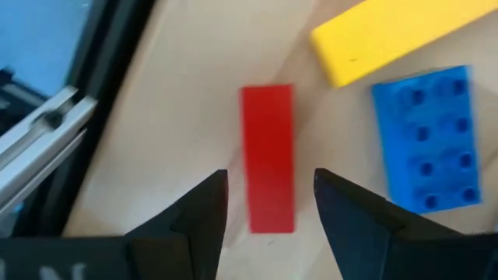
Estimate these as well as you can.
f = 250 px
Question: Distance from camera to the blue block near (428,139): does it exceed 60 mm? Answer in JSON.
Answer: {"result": true}

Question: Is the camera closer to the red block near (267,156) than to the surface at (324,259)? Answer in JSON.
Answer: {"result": true}

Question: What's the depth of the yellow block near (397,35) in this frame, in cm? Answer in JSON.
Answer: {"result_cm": 10.0}

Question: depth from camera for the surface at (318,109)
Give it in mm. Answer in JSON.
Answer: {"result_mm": 125}

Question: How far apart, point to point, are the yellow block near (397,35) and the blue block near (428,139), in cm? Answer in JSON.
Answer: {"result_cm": 4.6}

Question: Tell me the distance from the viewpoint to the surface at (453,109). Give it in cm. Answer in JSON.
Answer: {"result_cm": 10.5}

